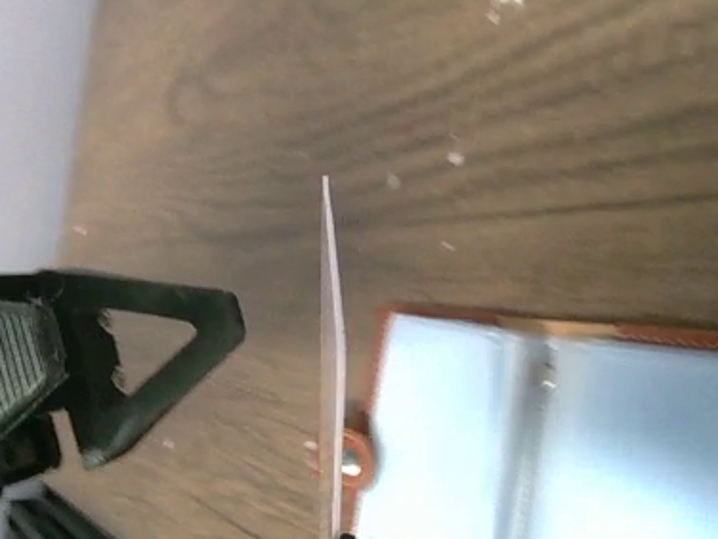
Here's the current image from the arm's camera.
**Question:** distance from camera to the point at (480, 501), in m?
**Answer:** around 0.212 meters

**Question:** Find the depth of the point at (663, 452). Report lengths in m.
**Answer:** around 0.174 meters

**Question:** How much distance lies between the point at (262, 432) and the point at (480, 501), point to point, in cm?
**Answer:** around 14.2 centimeters

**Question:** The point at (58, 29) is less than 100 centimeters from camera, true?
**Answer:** yes

